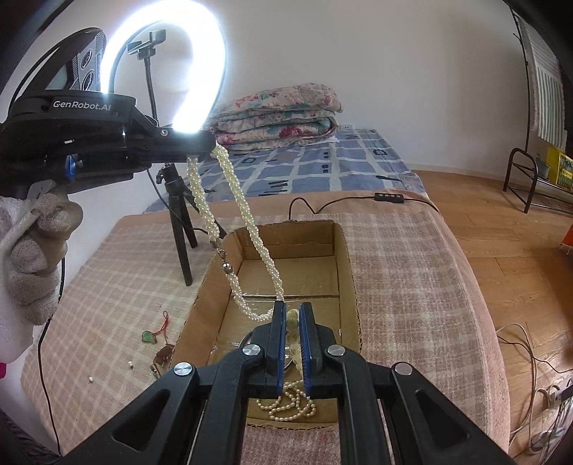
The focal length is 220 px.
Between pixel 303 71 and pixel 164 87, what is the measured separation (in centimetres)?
89.1

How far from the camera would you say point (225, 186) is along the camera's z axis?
71.1cm

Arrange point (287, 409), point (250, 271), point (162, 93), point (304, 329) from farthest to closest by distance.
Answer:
point (162, 93) > point (250, 271) > point (287, 409) > point (304, 329)

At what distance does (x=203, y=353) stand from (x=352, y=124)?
1.551 metres

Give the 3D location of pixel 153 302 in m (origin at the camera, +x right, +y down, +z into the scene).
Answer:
(-0.235, 0.094, 0.327)

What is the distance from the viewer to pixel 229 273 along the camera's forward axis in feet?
0.606

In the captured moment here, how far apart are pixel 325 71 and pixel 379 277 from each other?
1.446 meters

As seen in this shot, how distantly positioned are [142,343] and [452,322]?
0.435 metres

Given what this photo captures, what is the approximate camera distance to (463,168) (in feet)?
4.066

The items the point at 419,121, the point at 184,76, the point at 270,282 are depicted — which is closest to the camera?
the point at 270,282

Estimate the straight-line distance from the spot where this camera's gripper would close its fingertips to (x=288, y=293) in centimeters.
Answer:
16.8

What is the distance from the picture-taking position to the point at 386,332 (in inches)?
8.99

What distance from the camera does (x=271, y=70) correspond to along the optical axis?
3.697 feet

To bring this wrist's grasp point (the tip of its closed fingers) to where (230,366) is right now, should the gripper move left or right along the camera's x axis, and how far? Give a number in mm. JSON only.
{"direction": "left", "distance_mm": 21}

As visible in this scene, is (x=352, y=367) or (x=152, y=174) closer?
(x=352, y=367)

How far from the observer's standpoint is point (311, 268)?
0.324 m

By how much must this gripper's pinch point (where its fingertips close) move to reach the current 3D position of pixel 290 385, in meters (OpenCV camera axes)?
(0.001, 0.098, 0.059)

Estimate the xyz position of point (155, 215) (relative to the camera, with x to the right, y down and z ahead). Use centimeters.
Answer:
(-42.7, -10.9, 61.5)

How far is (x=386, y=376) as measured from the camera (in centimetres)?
6.2

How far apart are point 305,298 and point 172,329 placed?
203 mm

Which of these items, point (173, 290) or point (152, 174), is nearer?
point (173, 290)

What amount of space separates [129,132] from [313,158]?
32.55 inches

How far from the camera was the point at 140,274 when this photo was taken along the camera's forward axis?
0.398 meters

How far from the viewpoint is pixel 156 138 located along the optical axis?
0.328ft

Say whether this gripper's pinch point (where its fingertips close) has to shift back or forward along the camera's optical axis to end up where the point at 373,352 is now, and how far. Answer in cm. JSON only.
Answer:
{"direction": "forward", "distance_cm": 8.5}

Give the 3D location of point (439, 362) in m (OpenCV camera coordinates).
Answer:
(0.168, 0.126, 0.178)

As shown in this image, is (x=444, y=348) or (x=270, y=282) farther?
(x=270, y=282)
